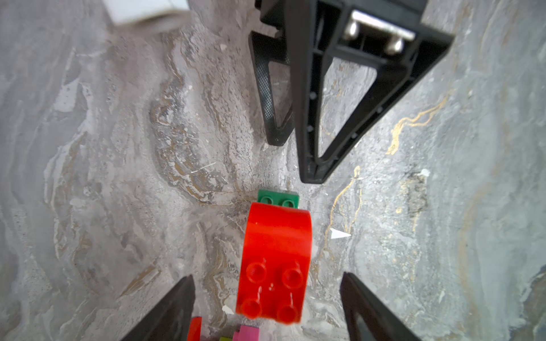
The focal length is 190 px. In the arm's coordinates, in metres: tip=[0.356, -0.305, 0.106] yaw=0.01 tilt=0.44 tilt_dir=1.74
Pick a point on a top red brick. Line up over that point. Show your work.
Top red brick: at (277, 236)
Spot straight below the gripper: (268, 283)
Offset right in the image: about 0.005 m
Offset up in the image: about 0.024 m
Image right, in the arm's axes = (cos(yaw), sin(yaw)) = (cos(0.01), sin(0.01)) = (1.000, 0.010)
Image up, in the arm's axes = (-sin(yaw), cos(yaw)) = (-0.010, 1.000)
Move = offset right * image right + offset up * image up = 0.005 * (1.000, 0.010) + 0.024 * (-0.010, 1.000) = (0.005, 0.024) m
Target = tip + move = (0.356, -0.305) + (0.005, 0.024) = (0.361, -0.281) m
Distance to move = sqrt(0.005^2 + 0.024^2) = 0.025 m
Lined up before moving (within 0.02 m)? 0.025 >= 0.02, so no
